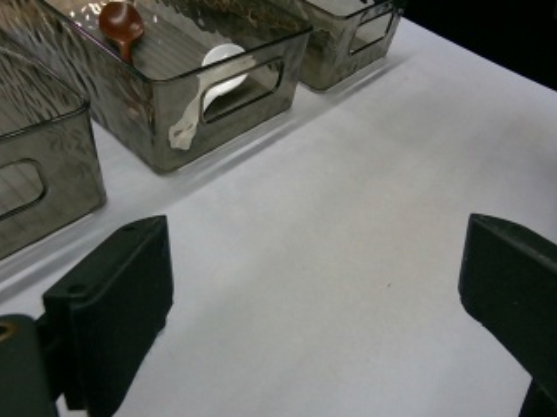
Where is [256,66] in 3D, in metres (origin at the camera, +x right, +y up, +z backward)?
(-0.015, 0.102, -0.271)

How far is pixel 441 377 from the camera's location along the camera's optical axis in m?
0.210

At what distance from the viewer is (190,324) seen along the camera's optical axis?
0.206 metres

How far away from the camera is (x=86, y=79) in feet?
0.877

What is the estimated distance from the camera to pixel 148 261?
0.083 metres

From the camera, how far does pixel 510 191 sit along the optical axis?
1.083ft

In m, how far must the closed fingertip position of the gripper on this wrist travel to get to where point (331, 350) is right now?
0.122

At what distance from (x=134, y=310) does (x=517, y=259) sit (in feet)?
0.260

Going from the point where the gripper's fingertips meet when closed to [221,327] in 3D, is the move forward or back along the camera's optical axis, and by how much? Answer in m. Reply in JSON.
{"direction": "forward", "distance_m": 0.095}

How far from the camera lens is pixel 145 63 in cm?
35.5

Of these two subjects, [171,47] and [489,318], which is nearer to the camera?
[489,318]

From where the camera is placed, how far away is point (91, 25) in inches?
15.08

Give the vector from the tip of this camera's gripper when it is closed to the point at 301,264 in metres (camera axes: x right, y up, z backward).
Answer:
(0.003, -0.029, -0.130)

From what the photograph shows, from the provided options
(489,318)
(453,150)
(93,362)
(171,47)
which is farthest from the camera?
(171,47)

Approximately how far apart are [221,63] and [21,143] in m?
0.122

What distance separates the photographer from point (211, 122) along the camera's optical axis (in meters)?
0.271

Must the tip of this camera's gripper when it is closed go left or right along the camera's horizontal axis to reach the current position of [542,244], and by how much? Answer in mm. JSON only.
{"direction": "right", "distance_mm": 42}

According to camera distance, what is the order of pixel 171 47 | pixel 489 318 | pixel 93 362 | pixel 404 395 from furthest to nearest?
pixel 171 47 → pixel 404 395 → pixel 489 318 → pixel 93 362

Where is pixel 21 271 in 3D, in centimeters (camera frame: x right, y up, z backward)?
(-14.0, -3.5, -20.8)

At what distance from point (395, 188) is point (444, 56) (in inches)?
11.38

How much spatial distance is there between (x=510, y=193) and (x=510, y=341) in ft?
0.975

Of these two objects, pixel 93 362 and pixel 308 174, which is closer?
pixel 93 362

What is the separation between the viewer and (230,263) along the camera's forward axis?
0.236 m

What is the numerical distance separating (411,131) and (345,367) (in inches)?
9.66

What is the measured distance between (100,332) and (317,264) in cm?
18.9

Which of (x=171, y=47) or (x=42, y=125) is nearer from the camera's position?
(x=42, y=125)

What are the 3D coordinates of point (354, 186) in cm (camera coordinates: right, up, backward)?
(6.0, 1.7, -29.9)
